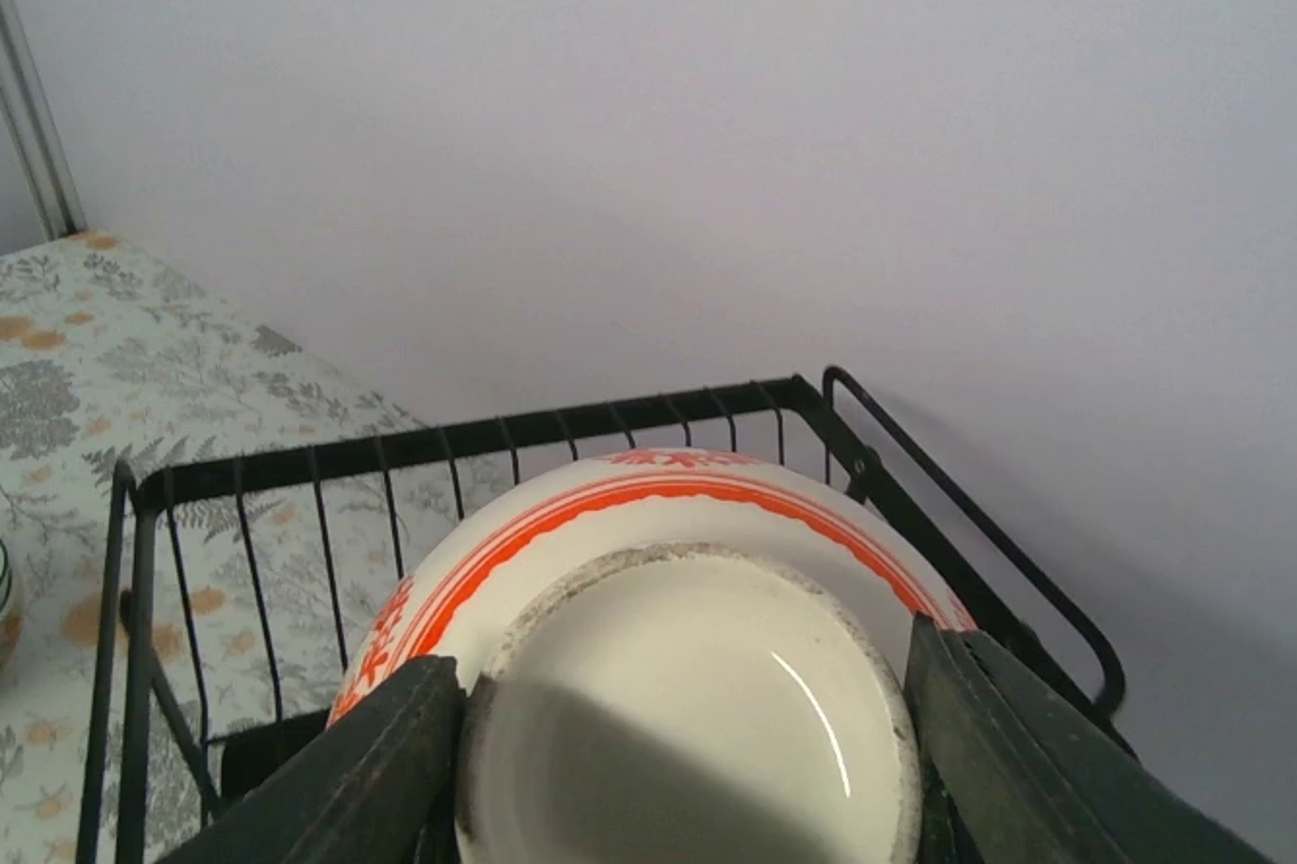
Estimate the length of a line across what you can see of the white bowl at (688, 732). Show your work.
True size ~ 4.5 cm
Edges: (470, 703), (901, 703)
Apparent size = 901 - 470 = 431 px
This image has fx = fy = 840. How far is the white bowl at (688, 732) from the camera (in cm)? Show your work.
Depth = focal length * true size / apparent size = 840 * 4.5 / 431 = 8.8 cm
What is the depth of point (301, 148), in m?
0.617
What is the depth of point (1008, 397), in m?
0.401
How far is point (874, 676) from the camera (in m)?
0.088
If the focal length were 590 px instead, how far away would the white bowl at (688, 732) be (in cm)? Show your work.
Depth = focal length * true size / apparent size = 590 * 4.5 / 431 = 6.2 cm
